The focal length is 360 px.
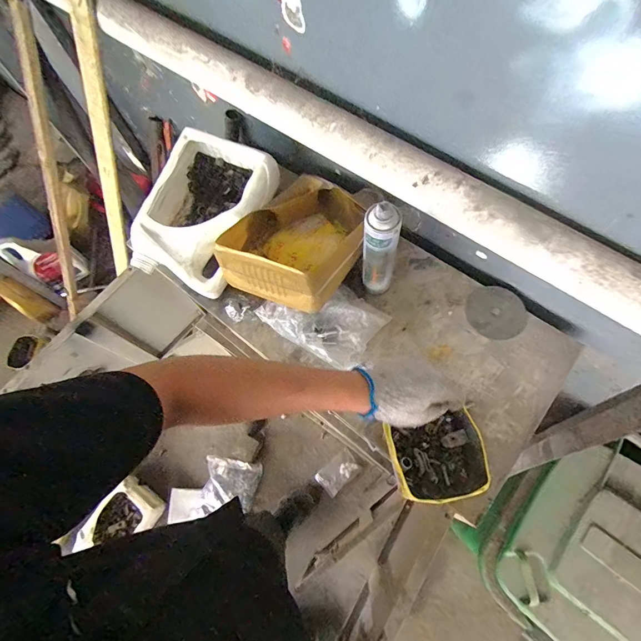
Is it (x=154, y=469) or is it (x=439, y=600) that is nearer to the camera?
(x=439, y=600)

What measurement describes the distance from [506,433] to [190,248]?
0.63m

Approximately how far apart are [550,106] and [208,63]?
560 millimetres

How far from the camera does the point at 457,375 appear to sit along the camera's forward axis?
0.63 meters

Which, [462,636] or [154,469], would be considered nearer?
[462,636]

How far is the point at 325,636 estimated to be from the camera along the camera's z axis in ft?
3.55

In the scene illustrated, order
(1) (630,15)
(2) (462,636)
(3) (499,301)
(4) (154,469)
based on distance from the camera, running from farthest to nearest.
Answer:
(4) (154,469)
(2) (462,636)
(3) (499,301)
(1) (630,15)

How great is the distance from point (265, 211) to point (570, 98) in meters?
0.47

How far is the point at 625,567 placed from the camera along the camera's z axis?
669 millimetres

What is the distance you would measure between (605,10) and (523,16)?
7.6 centimetres

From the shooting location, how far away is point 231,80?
0.62m

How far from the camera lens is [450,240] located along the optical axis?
0.70 m

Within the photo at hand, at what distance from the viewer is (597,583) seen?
2.198 feet

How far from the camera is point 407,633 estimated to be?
3.670 ft

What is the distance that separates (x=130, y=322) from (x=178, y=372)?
0.66 meters

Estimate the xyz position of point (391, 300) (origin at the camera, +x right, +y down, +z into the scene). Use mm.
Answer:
(136, -38, 691)

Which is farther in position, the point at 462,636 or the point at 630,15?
the point at 462,636

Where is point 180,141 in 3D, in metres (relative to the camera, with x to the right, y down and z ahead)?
(-0.269, -0.345, 0.700)

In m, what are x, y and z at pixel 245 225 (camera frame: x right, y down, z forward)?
(-0.138, -0.174, 0.665)

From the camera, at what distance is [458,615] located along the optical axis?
3.660 feet

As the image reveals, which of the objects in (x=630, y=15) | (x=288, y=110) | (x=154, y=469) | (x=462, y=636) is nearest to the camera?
(x=630, y=15)

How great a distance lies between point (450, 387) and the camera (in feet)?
1.43

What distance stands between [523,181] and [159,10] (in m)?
0.69
